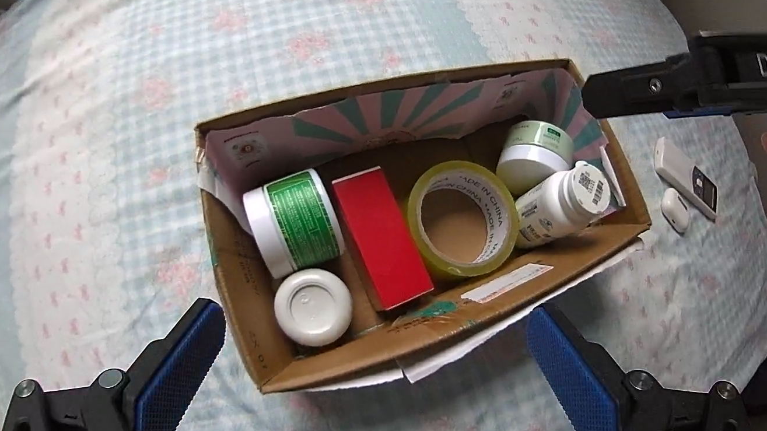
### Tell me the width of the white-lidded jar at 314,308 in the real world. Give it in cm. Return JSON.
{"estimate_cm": 5.2}

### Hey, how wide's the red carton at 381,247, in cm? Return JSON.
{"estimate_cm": 4.2}

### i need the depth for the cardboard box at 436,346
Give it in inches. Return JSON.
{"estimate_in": 7.6}

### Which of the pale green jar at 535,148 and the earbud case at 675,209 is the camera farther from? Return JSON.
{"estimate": "earbud case"}

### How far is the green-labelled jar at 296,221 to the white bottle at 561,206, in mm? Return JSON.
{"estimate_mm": 186}

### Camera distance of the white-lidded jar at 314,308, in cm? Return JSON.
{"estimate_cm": 23.1}

